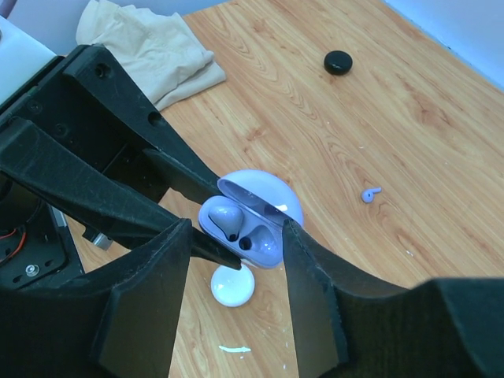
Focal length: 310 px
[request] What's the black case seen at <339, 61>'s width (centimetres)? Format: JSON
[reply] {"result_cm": 4.9}
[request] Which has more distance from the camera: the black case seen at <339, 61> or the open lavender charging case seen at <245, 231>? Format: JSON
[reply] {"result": "black case"}
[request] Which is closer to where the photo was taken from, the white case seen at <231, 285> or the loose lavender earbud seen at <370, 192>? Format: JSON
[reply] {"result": "white case"}
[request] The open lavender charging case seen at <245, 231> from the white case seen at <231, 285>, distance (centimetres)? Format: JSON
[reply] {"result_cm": 21.0}
